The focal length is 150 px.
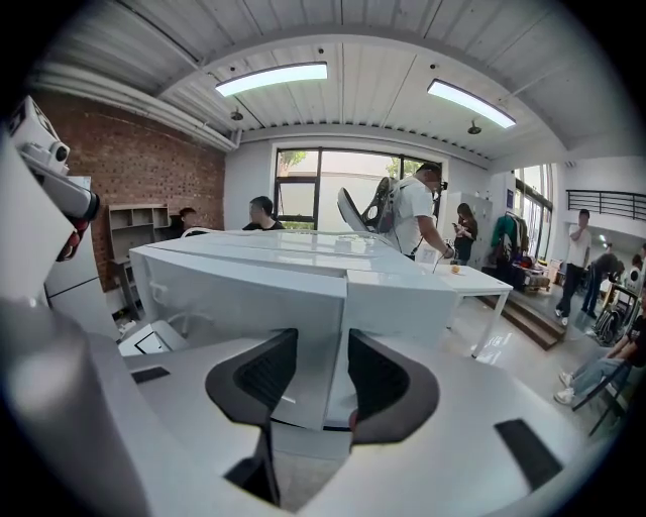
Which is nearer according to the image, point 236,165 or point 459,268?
point 459,268

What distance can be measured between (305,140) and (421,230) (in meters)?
2.837

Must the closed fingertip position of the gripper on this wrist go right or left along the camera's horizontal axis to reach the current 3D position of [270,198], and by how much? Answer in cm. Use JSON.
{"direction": "left", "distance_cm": 107.4}

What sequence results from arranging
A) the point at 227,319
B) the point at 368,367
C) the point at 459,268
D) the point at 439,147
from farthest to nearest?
the point at 439,147
the point at 459,268
the point at 227,319
the point at 368,367

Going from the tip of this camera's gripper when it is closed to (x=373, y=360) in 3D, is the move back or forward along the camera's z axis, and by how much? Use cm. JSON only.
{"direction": "back", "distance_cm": 3.6}

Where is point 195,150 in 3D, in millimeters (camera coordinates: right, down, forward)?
(-2293, -1906, 1948)

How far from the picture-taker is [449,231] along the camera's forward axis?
243.5 centimetres

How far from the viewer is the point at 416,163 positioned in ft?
8.687

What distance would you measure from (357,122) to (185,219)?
3.153m

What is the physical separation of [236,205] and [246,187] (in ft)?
1.507

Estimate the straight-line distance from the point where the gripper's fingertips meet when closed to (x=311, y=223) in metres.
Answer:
3.228

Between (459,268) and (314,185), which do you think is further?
(314,185)

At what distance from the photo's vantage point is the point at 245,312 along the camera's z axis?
95 mm

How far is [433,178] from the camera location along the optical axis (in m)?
0.962

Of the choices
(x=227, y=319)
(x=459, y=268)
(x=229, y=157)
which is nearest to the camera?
(x=227, y=319)

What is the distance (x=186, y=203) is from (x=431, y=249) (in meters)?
4.446

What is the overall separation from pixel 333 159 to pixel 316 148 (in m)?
0.427

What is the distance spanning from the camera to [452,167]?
2.310 metres

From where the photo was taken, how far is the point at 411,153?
8.234ft

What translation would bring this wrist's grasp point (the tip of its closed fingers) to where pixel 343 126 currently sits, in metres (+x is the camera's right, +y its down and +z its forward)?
(0.403, -2.453, 2.210)

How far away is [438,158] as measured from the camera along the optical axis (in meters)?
2.371

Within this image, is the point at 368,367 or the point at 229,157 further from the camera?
the point at 229,157

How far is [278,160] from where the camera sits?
297.2cm

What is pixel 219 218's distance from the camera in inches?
116.31

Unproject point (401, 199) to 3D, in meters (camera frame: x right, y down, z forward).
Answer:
(0.571, -0.412, 0.997)

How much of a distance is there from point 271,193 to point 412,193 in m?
2.763

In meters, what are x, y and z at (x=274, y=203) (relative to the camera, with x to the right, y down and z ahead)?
(-1.046, -1.147, 3.134)
